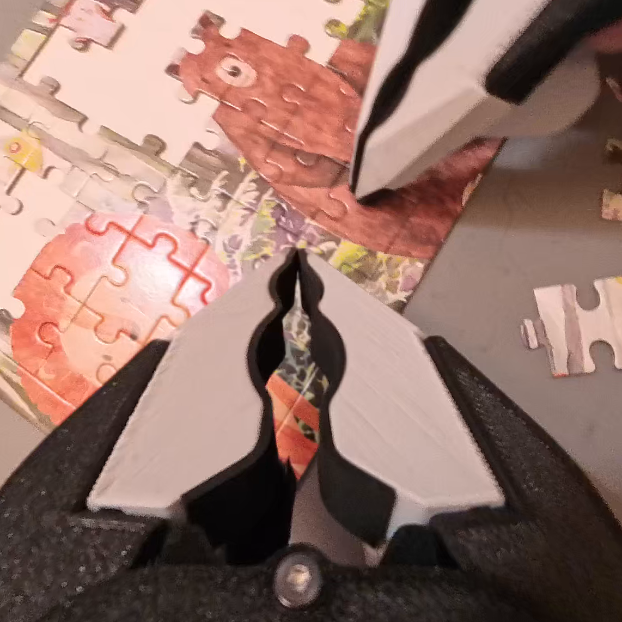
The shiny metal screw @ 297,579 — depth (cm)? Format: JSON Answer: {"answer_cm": 5}
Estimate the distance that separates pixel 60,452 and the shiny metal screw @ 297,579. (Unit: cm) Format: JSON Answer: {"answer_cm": 4}
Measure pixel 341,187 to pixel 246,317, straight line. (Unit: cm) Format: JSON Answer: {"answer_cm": 9}
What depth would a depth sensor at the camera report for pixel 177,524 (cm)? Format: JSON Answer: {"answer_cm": 6}
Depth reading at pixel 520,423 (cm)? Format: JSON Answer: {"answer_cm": 8}
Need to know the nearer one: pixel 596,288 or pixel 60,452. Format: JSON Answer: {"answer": "pixel 60,452"}
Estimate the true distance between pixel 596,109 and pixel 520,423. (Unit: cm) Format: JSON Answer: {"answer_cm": 15}
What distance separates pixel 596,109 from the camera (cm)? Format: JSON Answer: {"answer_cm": 17}
